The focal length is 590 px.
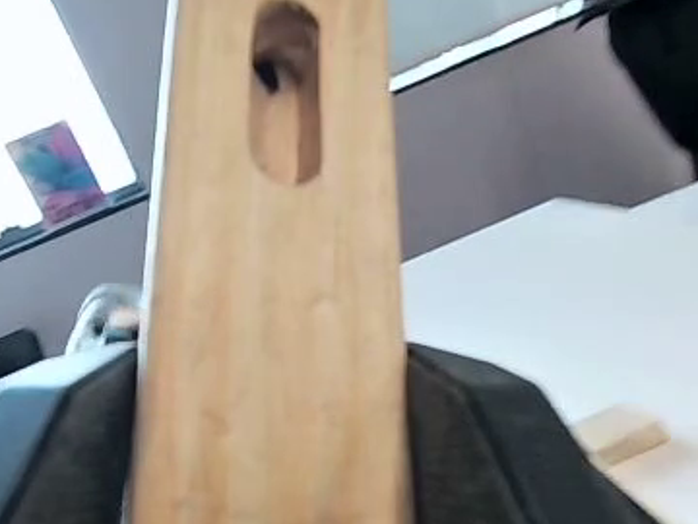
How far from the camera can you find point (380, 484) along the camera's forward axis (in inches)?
3.22

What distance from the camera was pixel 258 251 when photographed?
3.54 inches

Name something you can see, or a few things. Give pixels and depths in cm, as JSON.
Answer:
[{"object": "leg", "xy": [278, 336], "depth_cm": 8.6}]

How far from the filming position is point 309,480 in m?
0.08

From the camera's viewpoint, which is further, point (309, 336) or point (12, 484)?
point (309, 336)

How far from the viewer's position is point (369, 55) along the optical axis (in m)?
0.11

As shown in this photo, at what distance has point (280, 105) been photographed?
0.11 meters

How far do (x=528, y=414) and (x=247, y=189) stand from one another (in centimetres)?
5.2

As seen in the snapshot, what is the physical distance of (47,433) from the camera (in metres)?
0.06

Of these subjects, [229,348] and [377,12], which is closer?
[229,348]

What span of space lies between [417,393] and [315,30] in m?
0.07

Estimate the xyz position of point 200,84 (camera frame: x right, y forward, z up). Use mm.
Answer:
(-24, 98, 29)

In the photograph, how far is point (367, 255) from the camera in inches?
3.70

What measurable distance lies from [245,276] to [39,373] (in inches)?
1.28

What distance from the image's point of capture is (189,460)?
0.08 m

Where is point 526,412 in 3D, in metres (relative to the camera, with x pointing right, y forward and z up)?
(0.020, 0.070, -0.017)

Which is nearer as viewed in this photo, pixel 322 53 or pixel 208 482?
pixel 208 482
